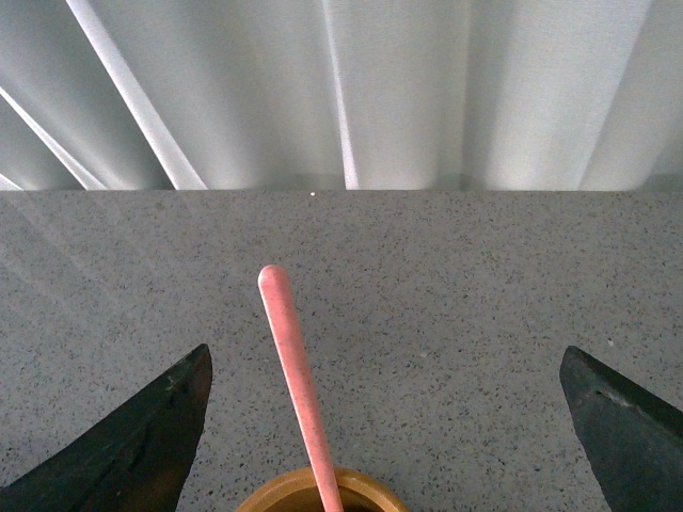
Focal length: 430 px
**For this image, determine the depth of the point at (93, 185). Roughly is fine. Say it as you would aloud.**
fifty centimetres

**Give the 3D distance separating the point at (355, 293) and the point at (89, 328). Roughly is fine. Say it as you would aloud.**
twenty-five centimetres

**Guess how far the point at (355, 293) is from the lens. Roughly is fine. Say it as you would aloud.**
thirty-six centimetres

